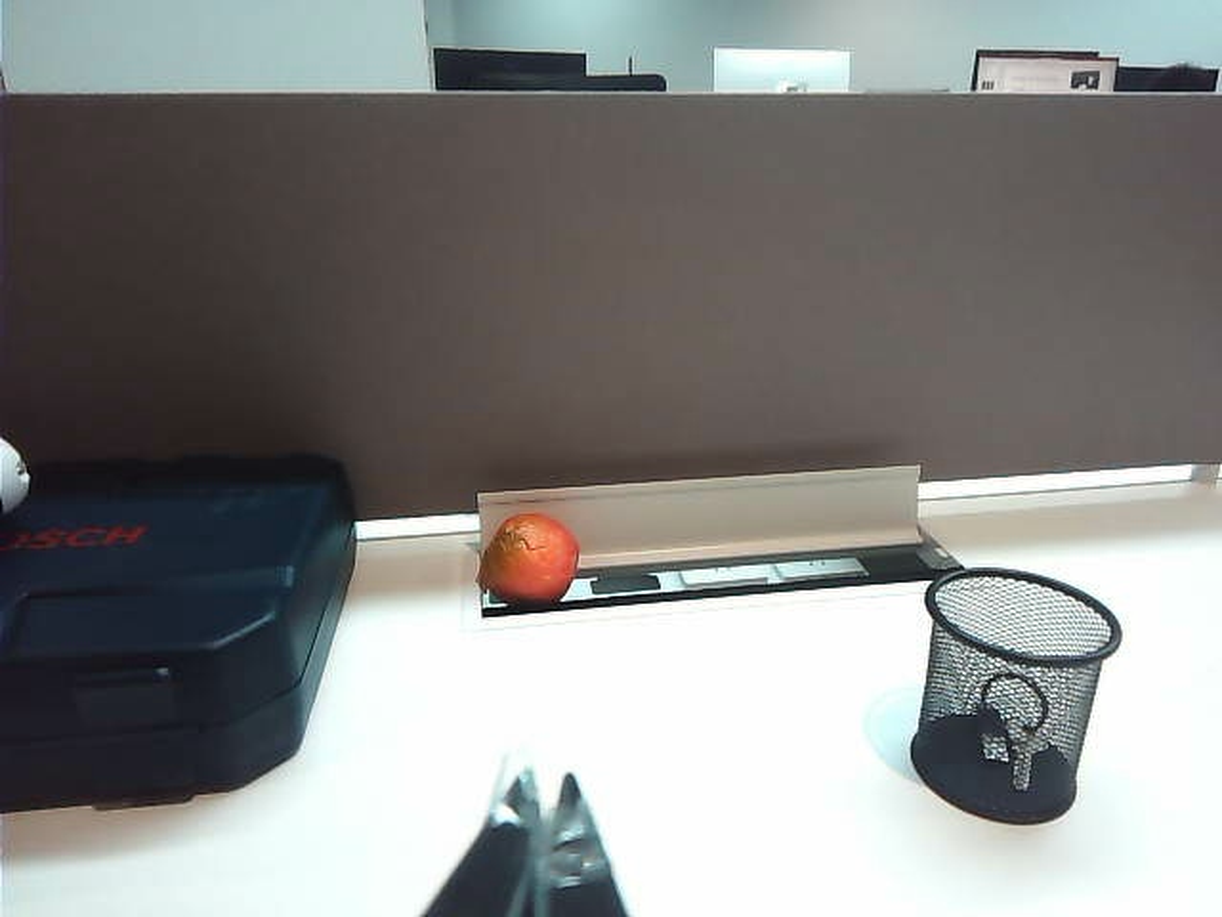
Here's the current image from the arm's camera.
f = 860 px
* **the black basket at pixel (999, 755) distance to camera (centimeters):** 43
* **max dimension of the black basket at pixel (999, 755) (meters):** 0.13
